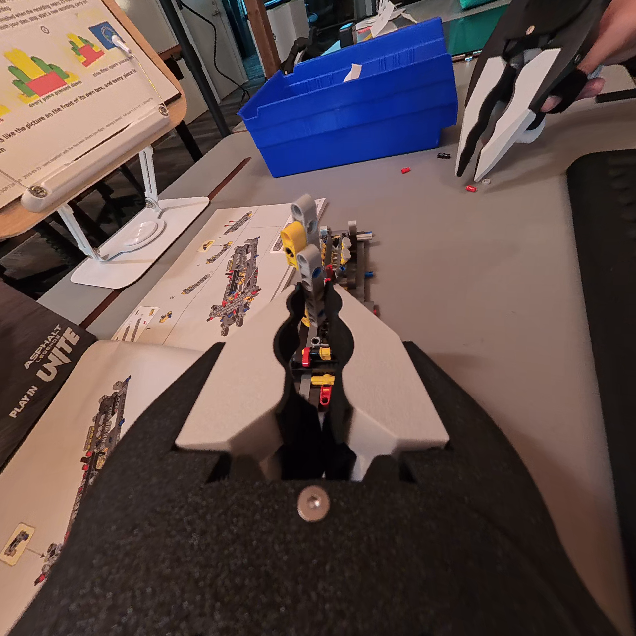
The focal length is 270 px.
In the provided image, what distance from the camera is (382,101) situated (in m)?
0.341

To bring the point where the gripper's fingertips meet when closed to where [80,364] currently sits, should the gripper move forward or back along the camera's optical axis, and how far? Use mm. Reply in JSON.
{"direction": "forward", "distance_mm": 125}

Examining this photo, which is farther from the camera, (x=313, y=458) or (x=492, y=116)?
(x=492, y=116)

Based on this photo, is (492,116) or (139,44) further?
(139,44)

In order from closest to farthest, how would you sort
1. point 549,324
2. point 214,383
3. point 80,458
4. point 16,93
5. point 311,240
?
point 214,383 < point 311,240 < point 549,324 < point 80,458 < point 16,93

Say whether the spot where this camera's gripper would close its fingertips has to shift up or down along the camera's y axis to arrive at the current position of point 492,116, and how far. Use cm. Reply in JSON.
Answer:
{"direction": "up", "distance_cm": 19.9}

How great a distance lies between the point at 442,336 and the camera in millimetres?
208

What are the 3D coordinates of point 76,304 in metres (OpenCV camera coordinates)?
(-0.349, -0.020, 0.386)

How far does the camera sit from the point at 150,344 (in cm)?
26.9

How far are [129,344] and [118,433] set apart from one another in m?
0.092

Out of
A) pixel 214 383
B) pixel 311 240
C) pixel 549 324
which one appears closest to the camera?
pixel 214 383

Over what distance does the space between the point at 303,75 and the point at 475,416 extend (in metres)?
0.638

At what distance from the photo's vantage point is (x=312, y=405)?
0.193 meters

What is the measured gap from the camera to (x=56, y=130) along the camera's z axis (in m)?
0.290

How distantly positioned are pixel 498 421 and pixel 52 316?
0.414 metres

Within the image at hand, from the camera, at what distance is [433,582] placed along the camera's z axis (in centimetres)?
4.1

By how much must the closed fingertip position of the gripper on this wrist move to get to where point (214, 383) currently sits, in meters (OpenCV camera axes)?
(-0.031, 0.034, -0.073)

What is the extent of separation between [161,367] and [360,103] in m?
0.391

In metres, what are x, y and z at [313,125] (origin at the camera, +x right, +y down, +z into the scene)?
(-0.007, -0.274, 0.380)

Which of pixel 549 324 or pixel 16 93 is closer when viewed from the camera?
pixel 549 324

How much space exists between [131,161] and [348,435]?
366.8 cm

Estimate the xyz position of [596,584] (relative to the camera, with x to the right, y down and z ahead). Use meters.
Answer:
(0.123, 0.118, 0.118)

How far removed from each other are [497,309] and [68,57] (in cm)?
52.4

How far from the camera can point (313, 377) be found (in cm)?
20.3

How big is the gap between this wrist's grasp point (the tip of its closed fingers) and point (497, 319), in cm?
14.7

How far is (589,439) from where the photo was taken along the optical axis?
0.486 ft

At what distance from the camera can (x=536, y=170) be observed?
0.967ft
